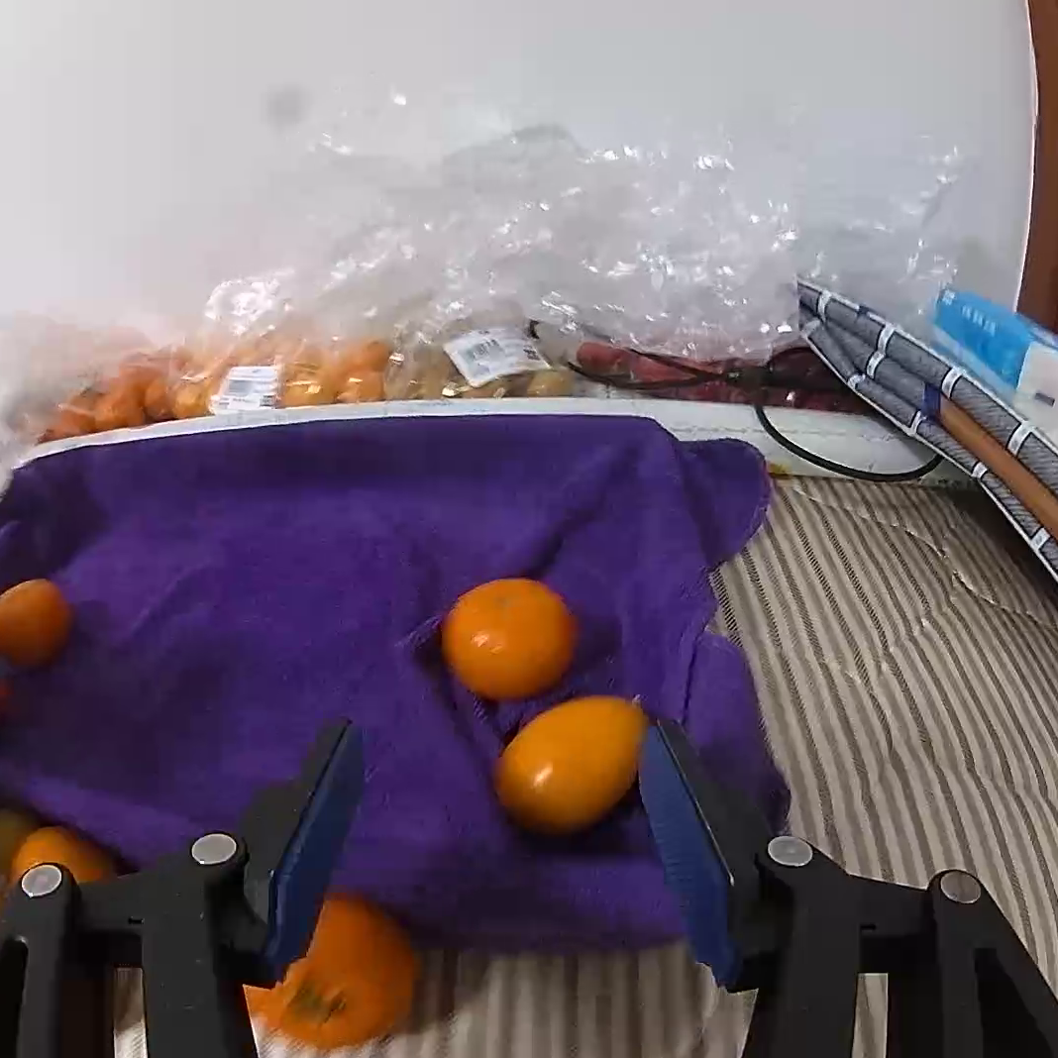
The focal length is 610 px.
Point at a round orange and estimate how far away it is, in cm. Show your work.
Location: (510, 638)
Endpoints: (440, 646), (578, 634)
Size in the image = √((578 - 440)² + (646 - 634)²) = 139 px
Actual size ≈ 4.3 cm
Distance = focal length · actual size / size in the image = 610 · 4.3 / 139 = 18.9 cm
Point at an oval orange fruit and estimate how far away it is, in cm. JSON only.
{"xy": [570, 765], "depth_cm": 14.4}
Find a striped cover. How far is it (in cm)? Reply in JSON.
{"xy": [936, 695], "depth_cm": 18.1}
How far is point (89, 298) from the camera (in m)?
0.404
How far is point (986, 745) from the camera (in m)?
0.162
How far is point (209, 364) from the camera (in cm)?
38.0
